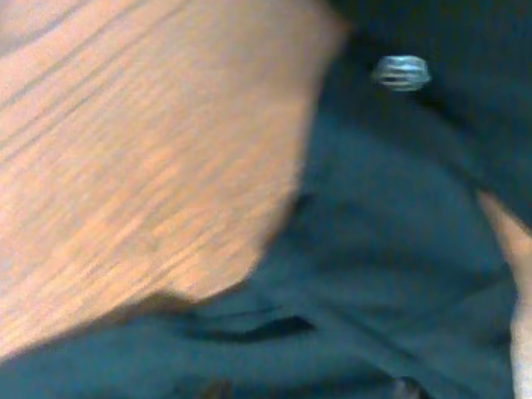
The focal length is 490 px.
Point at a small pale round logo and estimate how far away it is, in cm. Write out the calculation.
Location: (400, 72)
Endpoints: (373, 73), (428, 73)
Span in the image = 428 - 373 = 55 px
Physical span ≈ 2.4 cm
Depth = focal length * physical span / span in the image = 490 * 2.4 / 55 = 21.4 cm
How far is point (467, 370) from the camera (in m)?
0.211
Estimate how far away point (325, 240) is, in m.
0.224
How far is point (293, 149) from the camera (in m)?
0.241
